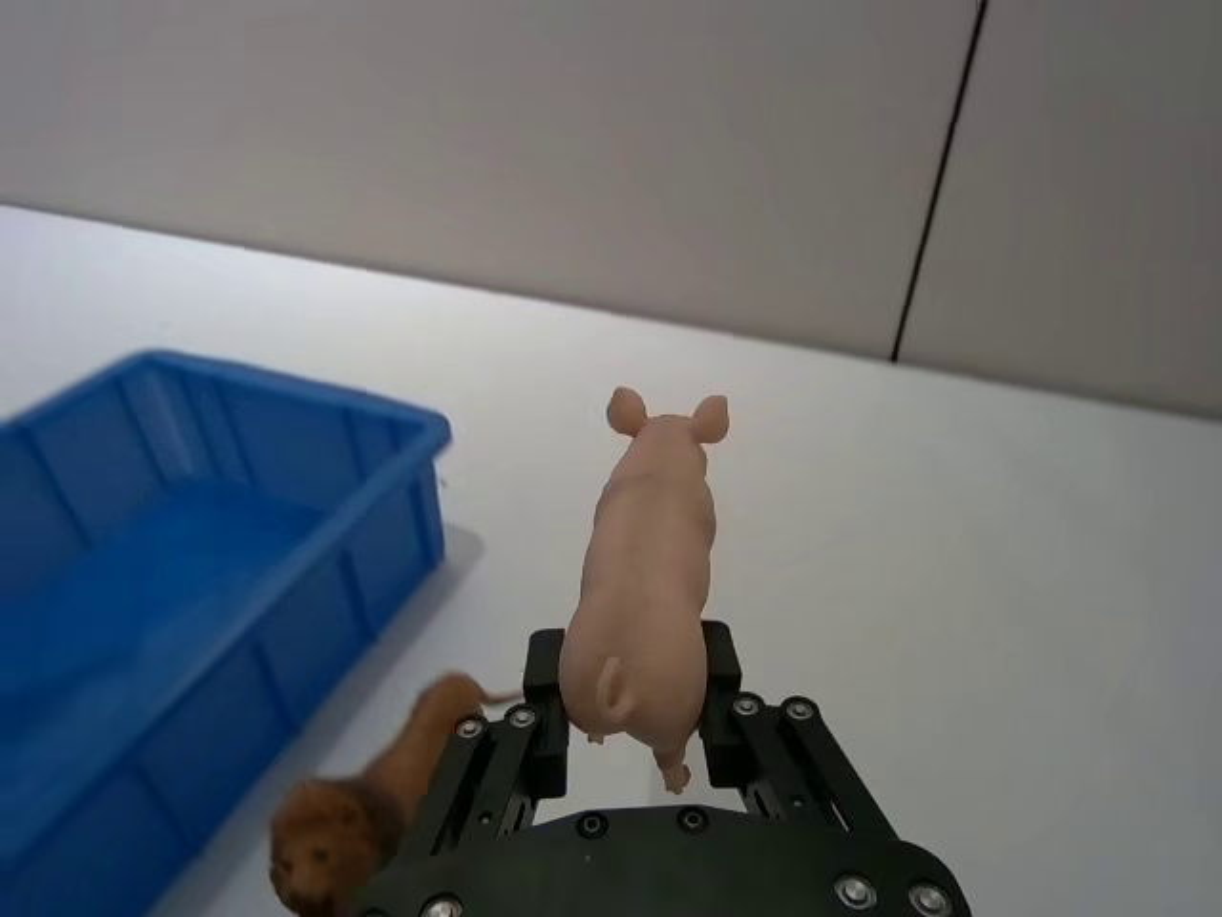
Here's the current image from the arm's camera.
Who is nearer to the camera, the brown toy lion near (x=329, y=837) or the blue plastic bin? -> the brown toy lion
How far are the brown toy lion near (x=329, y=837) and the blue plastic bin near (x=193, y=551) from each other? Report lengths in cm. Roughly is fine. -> 22 centimeters
